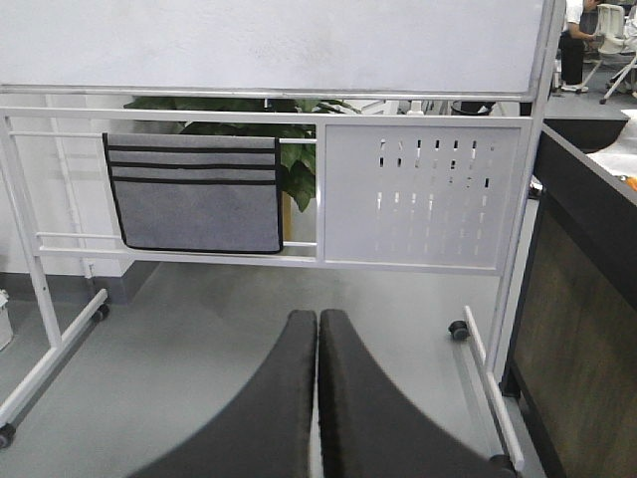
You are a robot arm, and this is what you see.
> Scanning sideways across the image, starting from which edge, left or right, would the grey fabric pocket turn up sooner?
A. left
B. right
A
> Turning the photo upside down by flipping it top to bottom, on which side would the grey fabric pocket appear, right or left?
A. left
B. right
A
